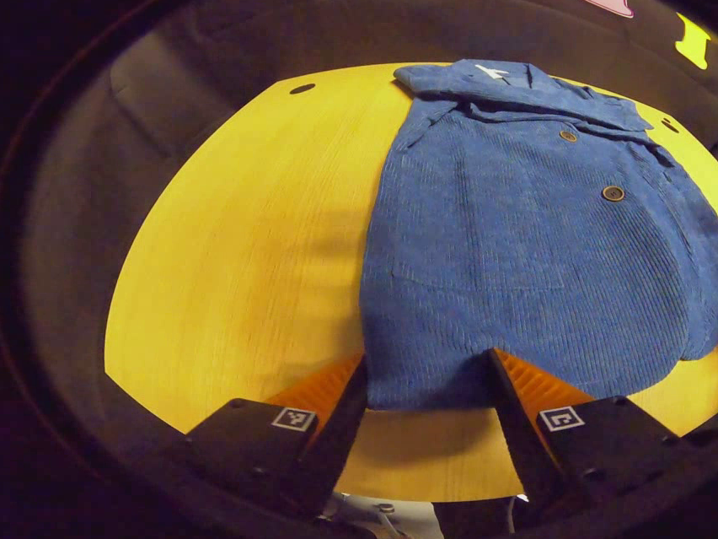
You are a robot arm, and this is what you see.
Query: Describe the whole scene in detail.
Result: A blue corduroy garment with round brown buttons lies folded on a yellow wood-grain tabletop. Two gripper fingers with orange inner parts and black-and-white square markers reach in from the bottom, near the garment's lower edge. Dark fabric surrounds the table, and small pink and yellow items are visible at the upper right.
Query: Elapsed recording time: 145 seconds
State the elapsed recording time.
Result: 145 seconds
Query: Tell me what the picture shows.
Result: A wide-angle view of a gripper at the edge of a blue corduroy garment lying on a yellow wooden table.
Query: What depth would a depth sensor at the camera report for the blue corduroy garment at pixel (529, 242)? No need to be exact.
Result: roughly 0.15m
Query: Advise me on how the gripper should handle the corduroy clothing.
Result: Grip the fabric gently by its hem and move it slowly so it doesn't bunch up or slide off the table.
